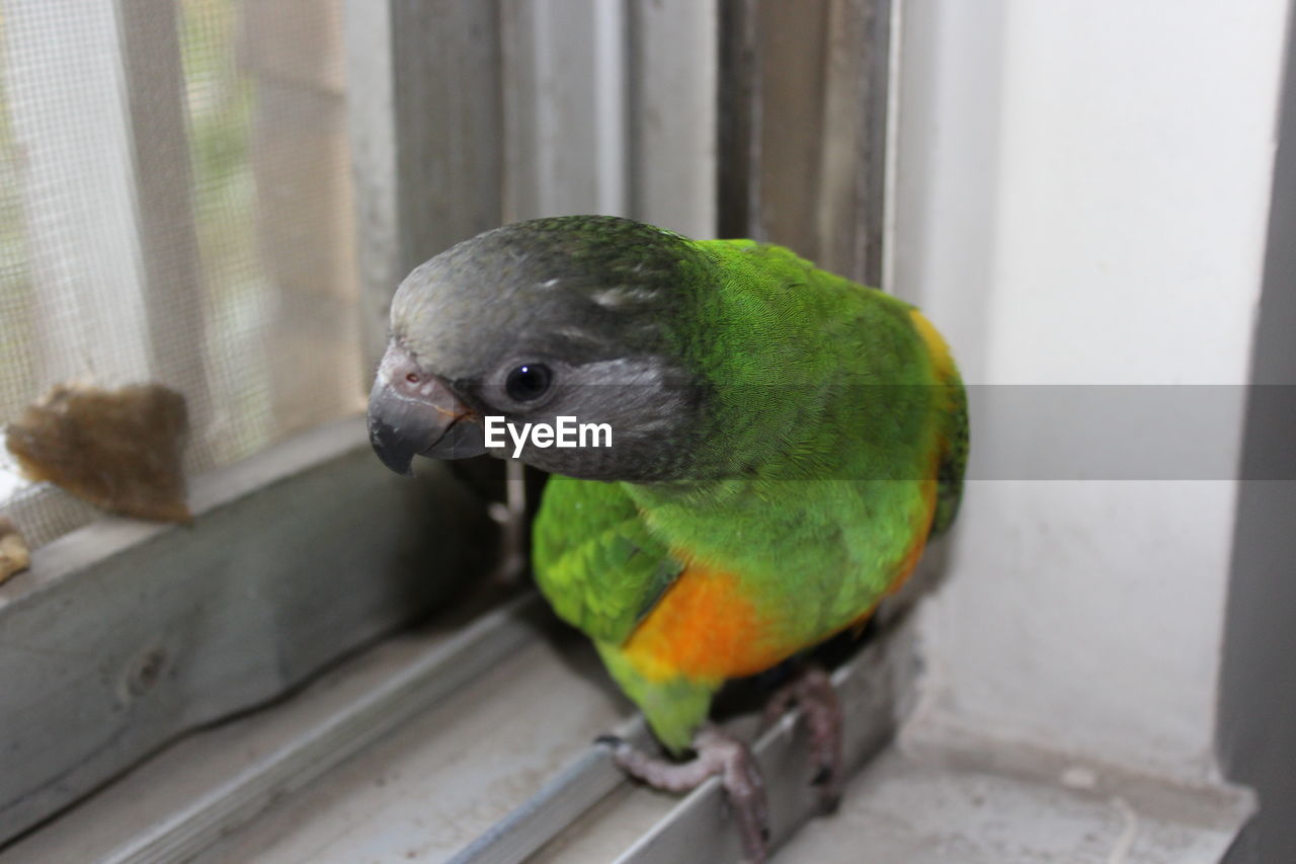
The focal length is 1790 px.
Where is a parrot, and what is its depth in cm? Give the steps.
Location: (690, 460)
Opposite edges: (467, 241), (861, 625)
Apparent span = sqrt((861 - 467)^2 + (625 - 241)^2) = 550 px
True span: about 8.5 cm
Depth = focal length * true span / apparent span = 1790 * 8.5 / 550 = 27.7 cm
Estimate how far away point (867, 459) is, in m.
0.284
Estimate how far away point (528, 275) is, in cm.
23.7
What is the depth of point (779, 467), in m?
0.274
